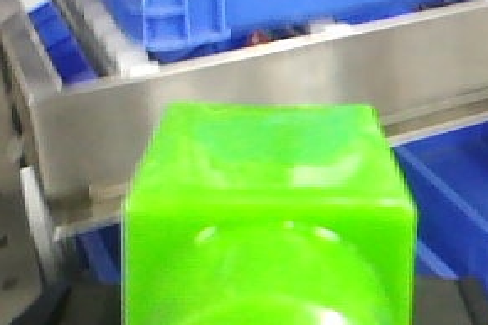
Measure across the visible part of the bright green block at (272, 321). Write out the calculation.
Actual size ≈ 3.4 cm
Edges: (123, 321), (413, 321)
Size in the image = 413 − 123 = 290 px
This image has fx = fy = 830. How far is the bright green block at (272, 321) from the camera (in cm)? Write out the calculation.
Depth = focal length × actual size ÷ size in the image = 830 × 3.4 ÷ 290 = 9.7 cm
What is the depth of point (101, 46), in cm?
62.1
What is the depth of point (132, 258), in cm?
9.6
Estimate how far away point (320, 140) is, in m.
0.111
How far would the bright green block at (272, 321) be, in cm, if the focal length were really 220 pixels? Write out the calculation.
Depth = focal length × actual size ÷ size in the image = 220 × 3.4 ÷ 290 = 2.6 cm
